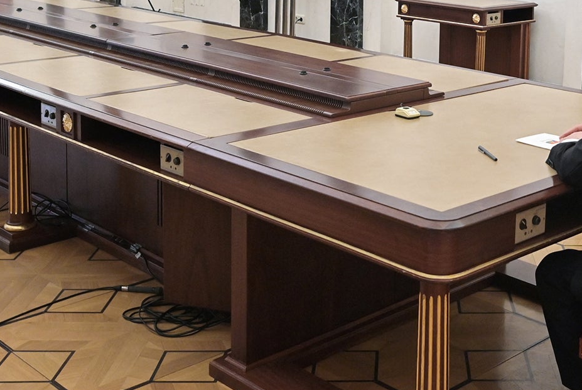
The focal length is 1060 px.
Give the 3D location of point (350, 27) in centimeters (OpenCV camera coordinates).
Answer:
(42, -117, 739)

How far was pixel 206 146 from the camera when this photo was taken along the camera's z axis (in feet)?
8.82

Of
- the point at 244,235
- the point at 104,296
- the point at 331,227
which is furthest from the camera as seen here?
the point at 104,296

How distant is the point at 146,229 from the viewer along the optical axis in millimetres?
3812

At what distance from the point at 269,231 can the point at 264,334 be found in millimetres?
306

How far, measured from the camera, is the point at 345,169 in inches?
98.4

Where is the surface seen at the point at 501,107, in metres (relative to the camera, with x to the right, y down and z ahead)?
(0.64, -0.27, 3.24)

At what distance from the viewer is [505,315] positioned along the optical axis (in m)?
3.50

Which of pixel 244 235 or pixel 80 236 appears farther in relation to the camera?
pixel 80 236

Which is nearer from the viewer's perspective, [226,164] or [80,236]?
[226,164]

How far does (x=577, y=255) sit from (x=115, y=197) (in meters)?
1.87

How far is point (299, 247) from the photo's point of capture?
3.00 m

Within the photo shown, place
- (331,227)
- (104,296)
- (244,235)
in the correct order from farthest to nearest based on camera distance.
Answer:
(104,296)
(244,235)
(331,227)

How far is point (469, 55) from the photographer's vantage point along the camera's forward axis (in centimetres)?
640

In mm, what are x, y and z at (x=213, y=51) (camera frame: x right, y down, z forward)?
(-286, -530, 3897)

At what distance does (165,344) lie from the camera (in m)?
3.25

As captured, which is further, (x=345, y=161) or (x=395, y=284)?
(x=395, y=284)

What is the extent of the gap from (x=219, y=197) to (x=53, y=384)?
2.61 feet

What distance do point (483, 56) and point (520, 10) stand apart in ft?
1.14

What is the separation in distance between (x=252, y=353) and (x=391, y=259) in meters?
0.87

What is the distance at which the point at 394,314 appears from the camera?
3.37 metres

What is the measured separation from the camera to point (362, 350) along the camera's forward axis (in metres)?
3.22

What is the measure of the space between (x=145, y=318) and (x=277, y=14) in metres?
4.82
